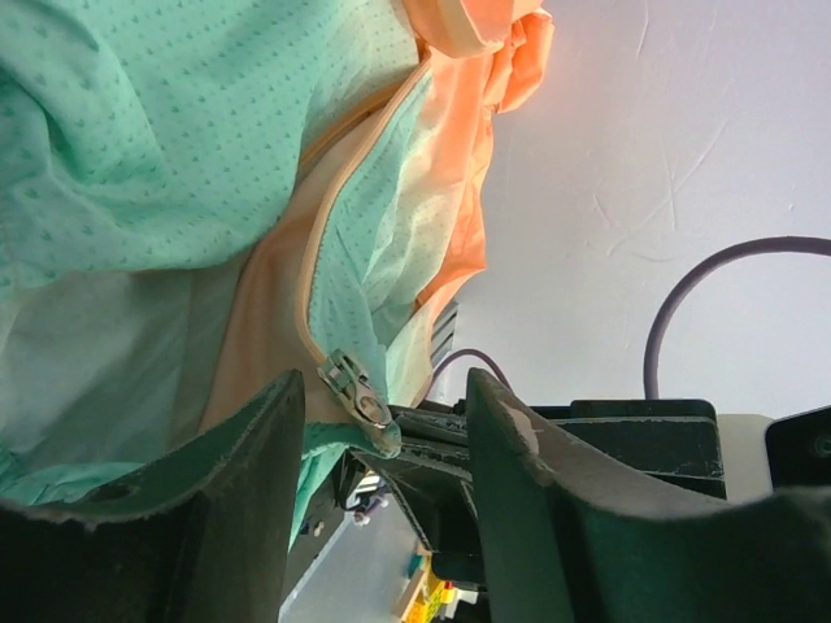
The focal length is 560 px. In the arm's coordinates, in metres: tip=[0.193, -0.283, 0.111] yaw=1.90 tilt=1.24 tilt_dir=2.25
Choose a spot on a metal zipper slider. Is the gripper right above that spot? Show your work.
Metal zipper slider: at (355, 386)
Spot straight below the gripper: (93, 317)
Gap right in the picture: about -0.006 m, ignoring height (the point only appears right of the landing spot because of the viewpoint)
Gap up in the picture: about 0.001 m
Picture right, in the arm's axes = (cos(yaw), sin(yaw)) = (cos(1.90), sin(1.90)) = (-0.323, 0.946)
Picture up, in the arm's axes = (-sin(yaw), cos(yaw)) = (-0.946, -0.323)
Move = gap right * picture right + gap up * picture up = -0.006 * (-0.323, 0.946) + 0.001 * (-0.946, -0.323) = (0.001, -0.006) m
New position = tip + move = (0.193, -0.283) + (0.001, -0.006) = (0.194, -0.289) m
Length of the move = sqrt(0.001^2 + (-0.006)^2) = 0.006 m
Lined up (within 0.02 m)? 0.006 < 0.02, so yes
